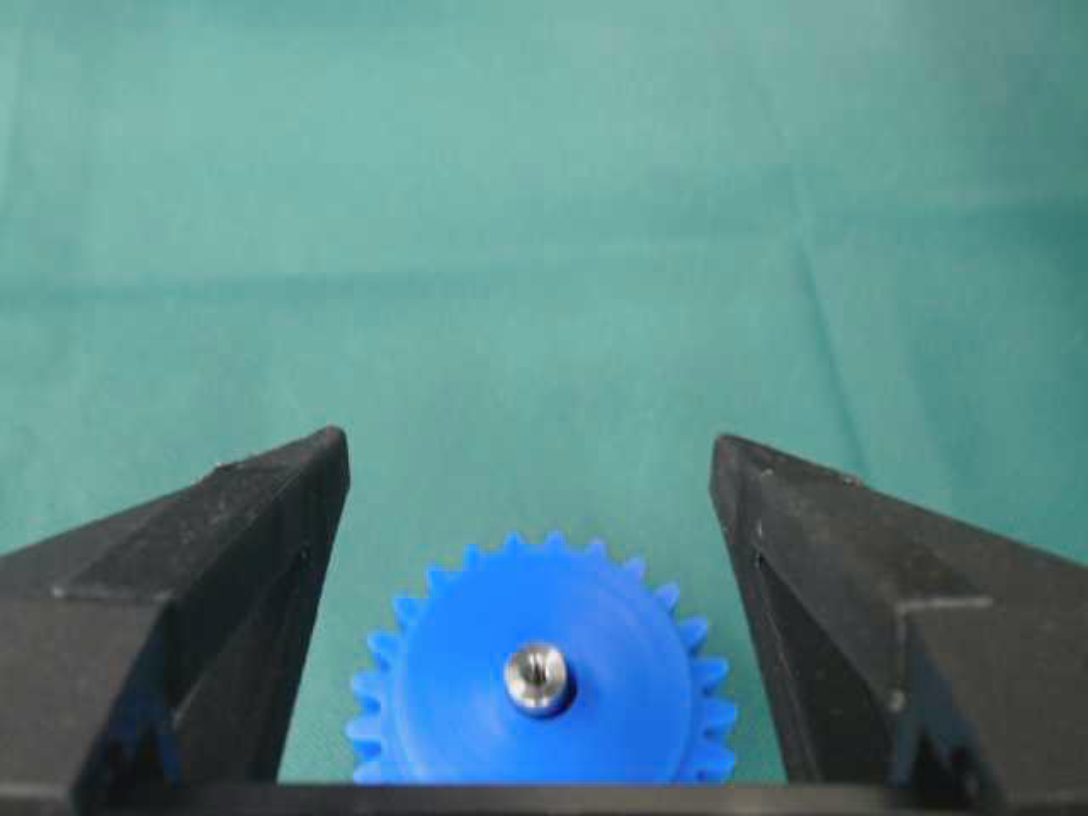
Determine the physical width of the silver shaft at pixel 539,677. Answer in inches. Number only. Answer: 0.5
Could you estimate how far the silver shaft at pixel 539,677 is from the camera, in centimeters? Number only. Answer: 20.7
